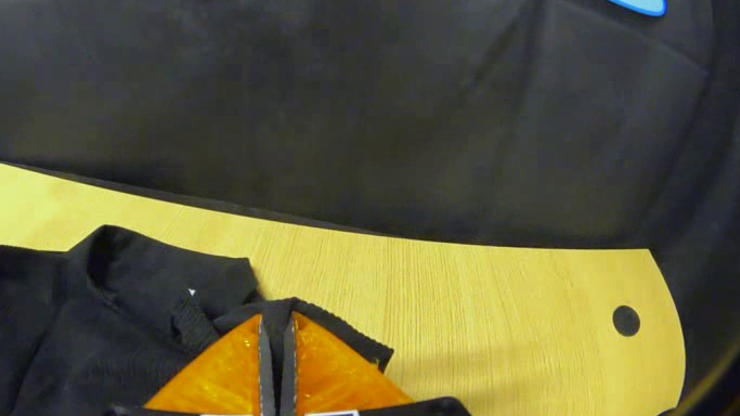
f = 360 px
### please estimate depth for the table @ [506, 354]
27.3 cm

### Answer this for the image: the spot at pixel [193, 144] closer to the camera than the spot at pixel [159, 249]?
No

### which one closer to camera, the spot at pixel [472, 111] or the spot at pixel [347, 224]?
The spot at pixel [472, 111]

